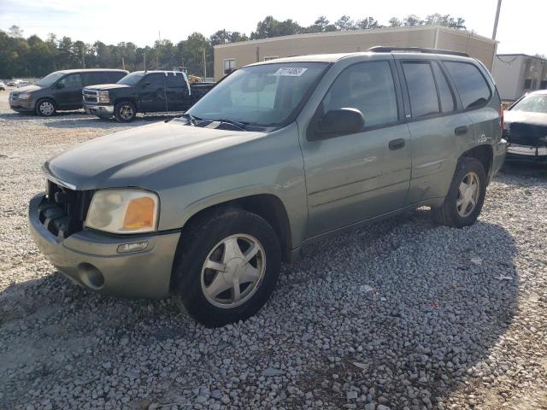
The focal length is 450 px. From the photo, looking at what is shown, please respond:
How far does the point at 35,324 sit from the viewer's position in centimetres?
310

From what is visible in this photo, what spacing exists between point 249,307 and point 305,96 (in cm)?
164

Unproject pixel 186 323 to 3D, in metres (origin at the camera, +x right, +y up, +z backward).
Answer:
(-0.61, -0.84, -3.16)

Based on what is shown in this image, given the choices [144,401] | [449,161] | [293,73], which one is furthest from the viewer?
[449,161]

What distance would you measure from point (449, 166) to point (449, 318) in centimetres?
188

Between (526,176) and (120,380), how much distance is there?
8.05 meters

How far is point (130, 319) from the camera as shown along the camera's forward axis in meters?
3.19

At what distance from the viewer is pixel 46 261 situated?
160 inches

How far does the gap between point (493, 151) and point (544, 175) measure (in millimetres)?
4059

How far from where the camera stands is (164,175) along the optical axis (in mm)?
2689

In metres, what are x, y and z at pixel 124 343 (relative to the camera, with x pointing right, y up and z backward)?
(-0.97, -0.91, -2.91)

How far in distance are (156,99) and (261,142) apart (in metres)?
14.1

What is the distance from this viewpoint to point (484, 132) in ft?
16.2

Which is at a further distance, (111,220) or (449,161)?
(449,161)

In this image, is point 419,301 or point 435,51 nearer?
point 419,301

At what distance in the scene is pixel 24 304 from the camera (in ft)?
11.0

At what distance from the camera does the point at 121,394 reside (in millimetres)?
2471

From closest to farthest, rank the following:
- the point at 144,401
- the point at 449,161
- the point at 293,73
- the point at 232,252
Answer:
the point at 144,401 → the point at 232,252 → the point at 293,73 → the point at 449,161

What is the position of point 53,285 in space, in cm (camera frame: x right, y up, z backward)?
(-177, -65, -359)

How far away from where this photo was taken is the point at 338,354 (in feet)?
9.31

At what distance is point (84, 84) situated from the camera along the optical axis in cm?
1741

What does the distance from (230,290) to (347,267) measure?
1387 millimetres
